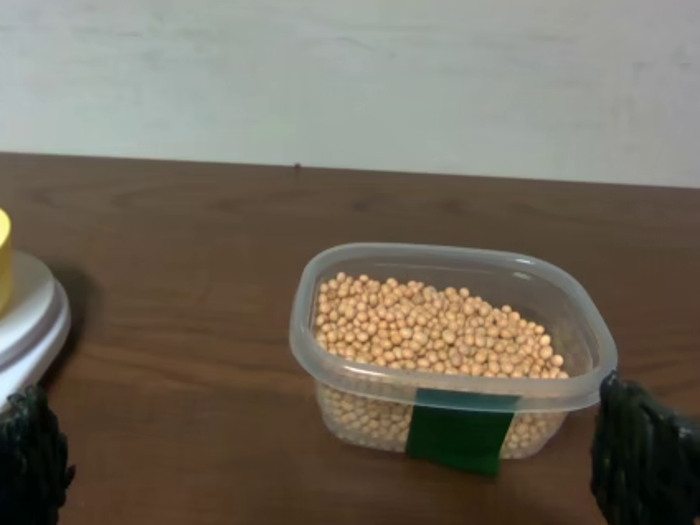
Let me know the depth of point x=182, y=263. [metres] Point x=182, y=263 appears at a camera distance of 0.44 m.
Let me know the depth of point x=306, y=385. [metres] Point x=306, y=385 appears at a camera distance of 0.33 m.
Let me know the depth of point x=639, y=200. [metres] Point x=639, y=200 appears at a camera distance of 0.57 m.
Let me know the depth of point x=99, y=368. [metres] Point x=99, y=368 appears at a camera distance of 0.33 m.
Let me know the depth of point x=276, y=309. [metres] Point x=276, y=309 appears at a camera distance of 0.39 m.
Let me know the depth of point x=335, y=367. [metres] Point x=335, y=367 appears at a camera distance of 0.25 m.
